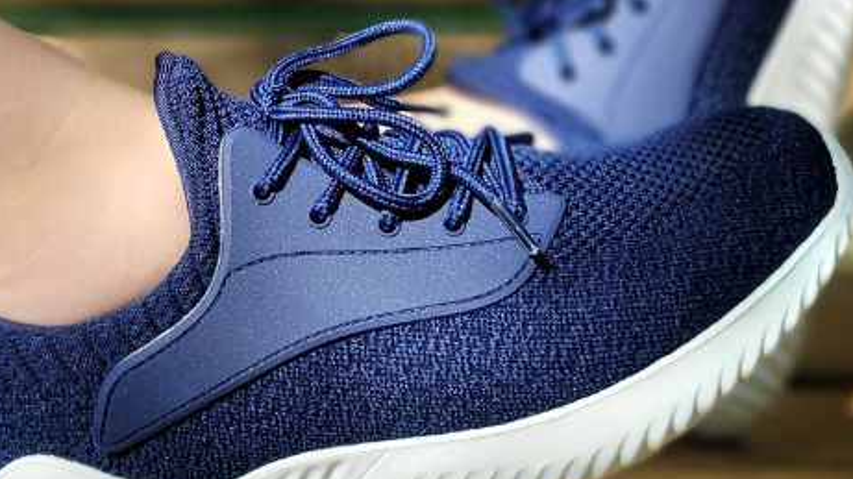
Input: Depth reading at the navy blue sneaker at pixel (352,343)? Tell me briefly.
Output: 0.667m or so.
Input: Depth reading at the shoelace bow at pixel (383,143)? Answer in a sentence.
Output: The shoelace bow at pixel (383,143) sits about 0.694m away.
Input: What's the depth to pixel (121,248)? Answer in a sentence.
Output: It's roughly 0.671m from the lens.
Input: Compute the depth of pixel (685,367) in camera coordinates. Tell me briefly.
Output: 0.676m, roughly.
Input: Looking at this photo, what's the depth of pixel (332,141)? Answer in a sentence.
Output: The camera is 0.689m from pixel (332,141).
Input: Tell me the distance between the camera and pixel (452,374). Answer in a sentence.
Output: Pixel (452,374) sits about 0.667m away.
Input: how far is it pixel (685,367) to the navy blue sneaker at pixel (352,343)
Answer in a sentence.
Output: The distance is about 0.093m.
